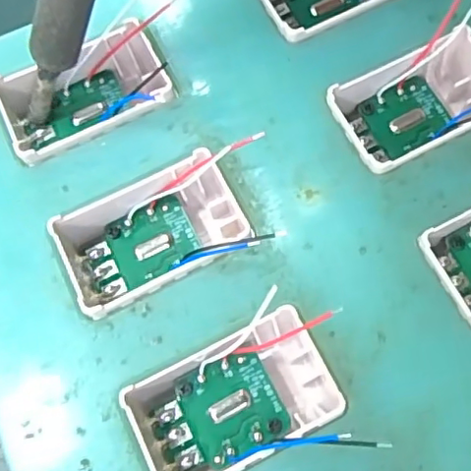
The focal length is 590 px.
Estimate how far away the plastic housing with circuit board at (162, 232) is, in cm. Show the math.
Endpoints: (66, 273), (232, 191)
True span ≈ 3.3 cm
Apparent span = √((232 − 66)² + (273 − 191)²) = 185 px
Distance = focal length × true span ÷ apparent span = 590 × 3.3 ÷ 185 = 10.5 cm
